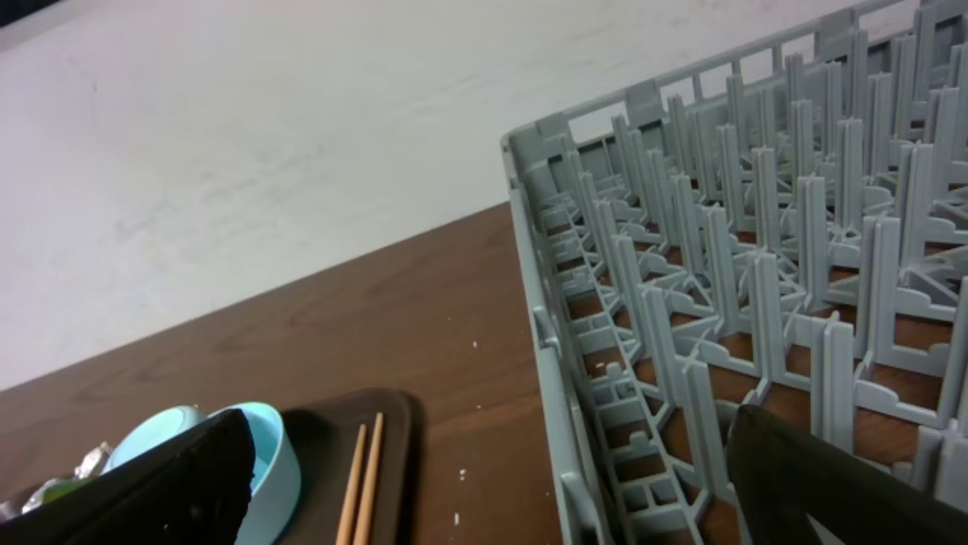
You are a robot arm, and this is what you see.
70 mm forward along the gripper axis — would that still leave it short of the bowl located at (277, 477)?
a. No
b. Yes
b

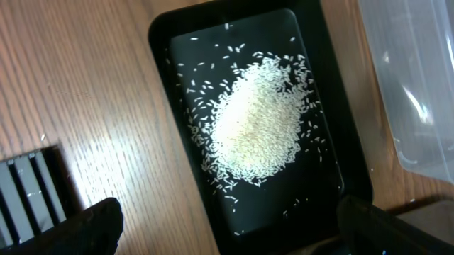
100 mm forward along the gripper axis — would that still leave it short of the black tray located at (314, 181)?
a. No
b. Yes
b

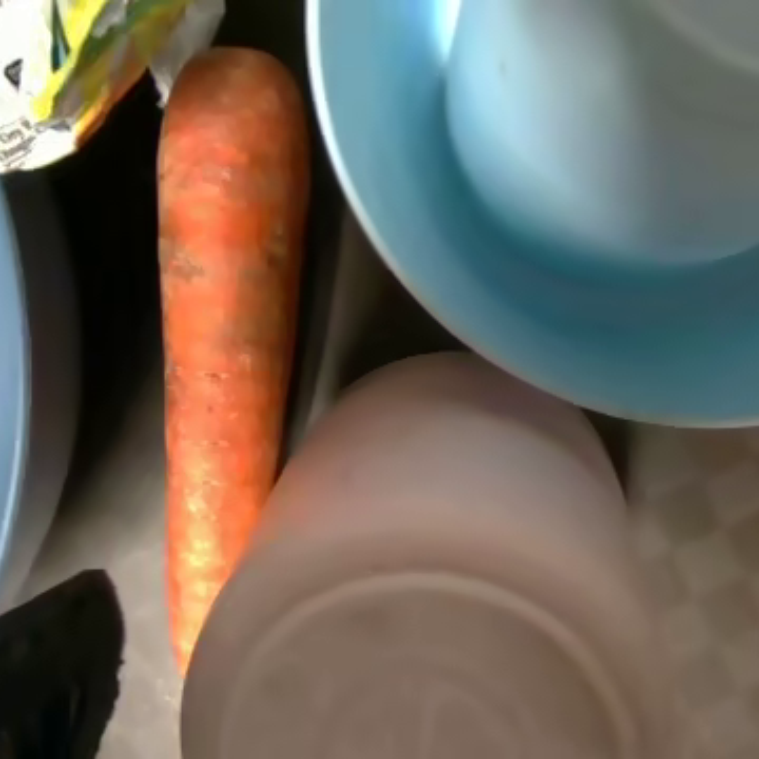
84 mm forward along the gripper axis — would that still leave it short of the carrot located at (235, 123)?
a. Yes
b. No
b

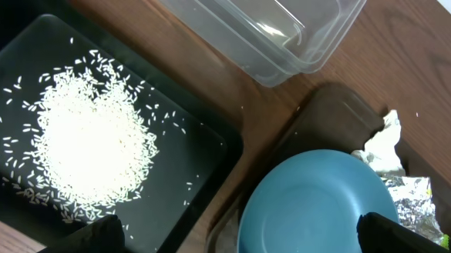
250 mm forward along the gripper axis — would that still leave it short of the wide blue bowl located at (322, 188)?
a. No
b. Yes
a

